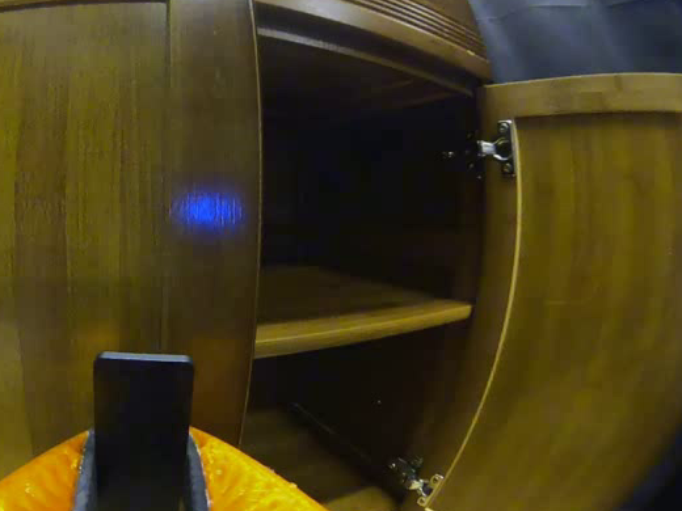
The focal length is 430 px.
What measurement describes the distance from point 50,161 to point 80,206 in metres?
0.024

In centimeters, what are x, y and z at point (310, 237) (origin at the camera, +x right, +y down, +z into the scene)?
(-4.4, -2.8, 59.8)

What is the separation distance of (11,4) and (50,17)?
0.059 feet

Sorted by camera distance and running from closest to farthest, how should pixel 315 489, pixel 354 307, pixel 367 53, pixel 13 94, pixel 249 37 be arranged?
1. pixel 13 94
2. pixel 249 37
3. pixel 367 53
4. pixel 354 307
5. pixel 315 489

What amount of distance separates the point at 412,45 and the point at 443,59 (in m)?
0.038

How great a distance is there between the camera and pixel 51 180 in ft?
0.413

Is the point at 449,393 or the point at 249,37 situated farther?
the point at 449,393

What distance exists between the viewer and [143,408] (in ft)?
0.390

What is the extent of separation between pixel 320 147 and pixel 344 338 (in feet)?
1.221

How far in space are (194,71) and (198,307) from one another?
0.105m

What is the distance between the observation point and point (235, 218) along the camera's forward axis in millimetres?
156

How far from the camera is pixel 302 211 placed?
2.004ft

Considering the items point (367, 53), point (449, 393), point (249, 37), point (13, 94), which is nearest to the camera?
point (13, 94)

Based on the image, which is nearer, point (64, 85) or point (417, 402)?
point (64, 85)

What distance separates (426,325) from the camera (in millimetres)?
332

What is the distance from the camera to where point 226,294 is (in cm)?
15.9

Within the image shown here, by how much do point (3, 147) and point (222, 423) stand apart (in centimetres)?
16.1

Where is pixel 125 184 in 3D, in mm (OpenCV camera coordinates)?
(-79, -31, 139)

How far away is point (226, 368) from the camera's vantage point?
0.162 m

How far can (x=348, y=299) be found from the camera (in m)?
0.364

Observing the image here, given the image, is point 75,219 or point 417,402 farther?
point 417,402

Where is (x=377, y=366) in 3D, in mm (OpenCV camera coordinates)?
(50, 141, 479)

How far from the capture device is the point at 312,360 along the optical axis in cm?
59.3
